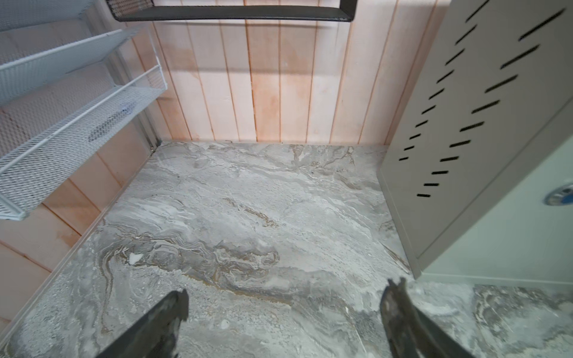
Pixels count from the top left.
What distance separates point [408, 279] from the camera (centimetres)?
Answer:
Estimated at 28.9 cm.
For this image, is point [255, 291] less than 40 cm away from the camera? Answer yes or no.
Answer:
yes
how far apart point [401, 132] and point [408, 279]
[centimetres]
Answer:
My estimate is 21.8 cm.
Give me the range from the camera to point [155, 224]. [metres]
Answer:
Roughly 0.359 m from the viewpoint.
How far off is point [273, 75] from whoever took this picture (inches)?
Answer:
17.9 in from the camera.
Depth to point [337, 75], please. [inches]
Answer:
Point [337, 75] sits about 17.6 in away.
